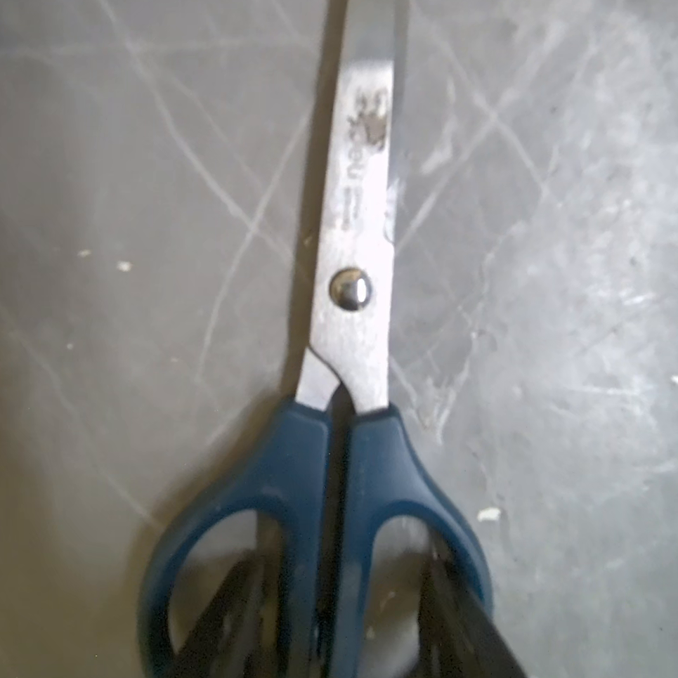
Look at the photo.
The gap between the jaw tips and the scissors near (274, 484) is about 2.8 cm.
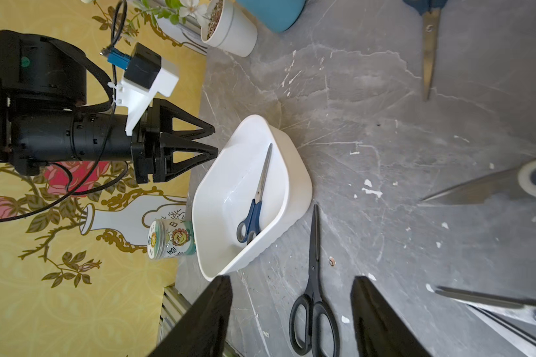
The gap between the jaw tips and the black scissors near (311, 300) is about 21.8 cm.
